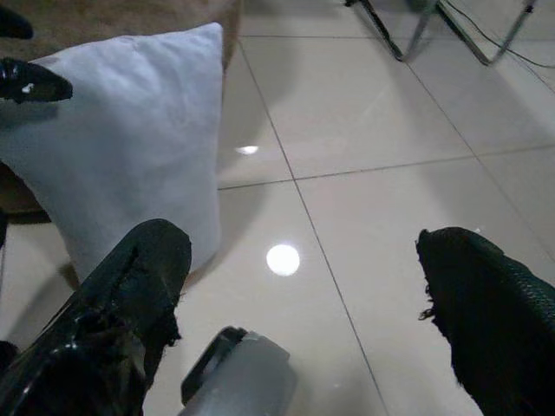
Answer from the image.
Query: The pillow at (138, 143) closer than the point at (407, 146)?
Result: Yes
Query: camera to the point at (272, 323) distance pls
Roughly is fine.
Result: Approx. 61 centimetres
Query: Estimate depth: the point at (115, 22). Roughly is fine.
Result: Approx. 39 centimetres
Query: Between the point at (84, 144) and the point at (371, 348), which is at greater depth?
Result: The point at (371, 348)
Query: Report the depth difference of the point at (266, 196) with respect to the point at (180, 55). Roughly is fine.
Result: Approx. 40 centimetres
Query: What's the spatial distance between the pillow at (138, 143) and the point at (266, 196)? Roughly is fine.
Result: Approx. 42 centimetres
Query: Estimate, in the real 3D scene, the distance from the point at (272, 323) to the point at (115, 22). Roughly is fine.
Result: Approx. 50 centimetres
